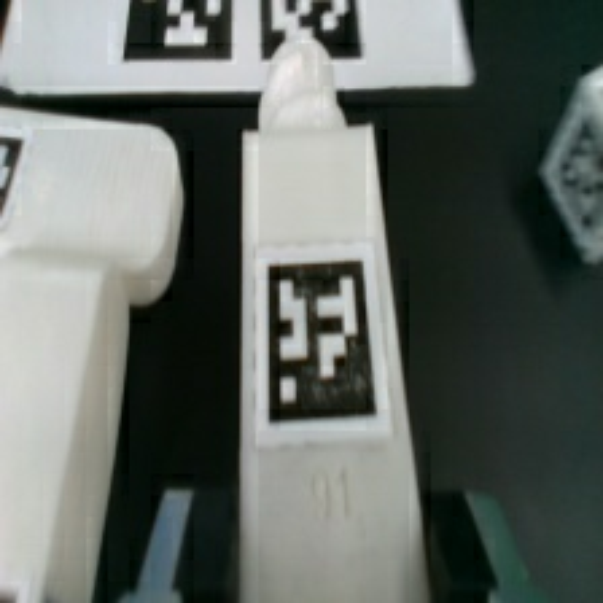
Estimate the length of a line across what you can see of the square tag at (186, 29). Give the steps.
True span: about 4.8 cm
Edge pixels: (127, 29), (230, 29)
Span in pixels = 230 - 127 = 103 px
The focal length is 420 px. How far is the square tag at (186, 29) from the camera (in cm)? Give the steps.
Depth = focal length * true span / span in pixels = 420 * 4.8 / 103 = 19.6 cm
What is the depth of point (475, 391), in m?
0.16
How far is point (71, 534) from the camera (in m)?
0.11
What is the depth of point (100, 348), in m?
0.13
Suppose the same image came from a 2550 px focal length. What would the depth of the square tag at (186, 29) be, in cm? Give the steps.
Depth = focal length * true span / span in pixels = 2550 * 4.8 / 103 = 118.8 cm
